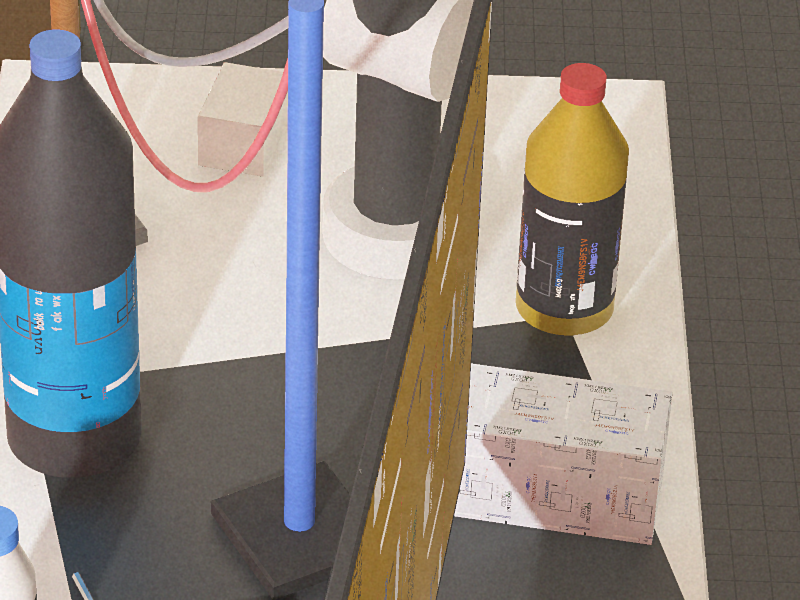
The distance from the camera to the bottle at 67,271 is 1.93 metres.
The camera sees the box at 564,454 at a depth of 1.97 metres.
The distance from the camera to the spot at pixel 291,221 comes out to 1.83 metres.
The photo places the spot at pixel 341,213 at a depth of 2.20 metres.
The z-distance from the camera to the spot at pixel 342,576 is 1.35 metres.
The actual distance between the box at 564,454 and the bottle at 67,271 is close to 0.33 metres.
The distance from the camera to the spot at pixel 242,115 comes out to 2.26 metres.
